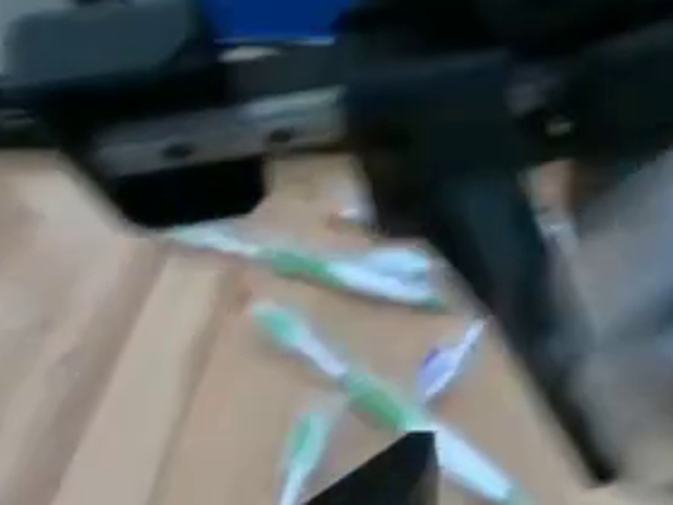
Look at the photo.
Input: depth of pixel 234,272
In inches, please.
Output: 19.1
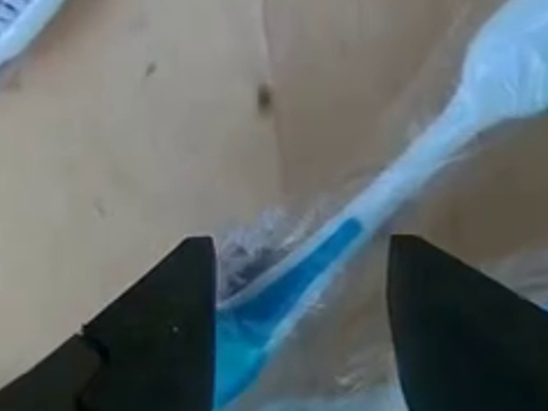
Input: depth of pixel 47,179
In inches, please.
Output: 5.3
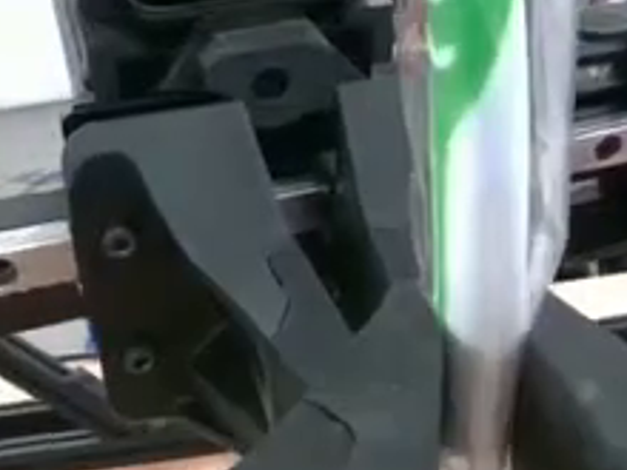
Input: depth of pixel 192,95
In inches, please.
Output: 6.4
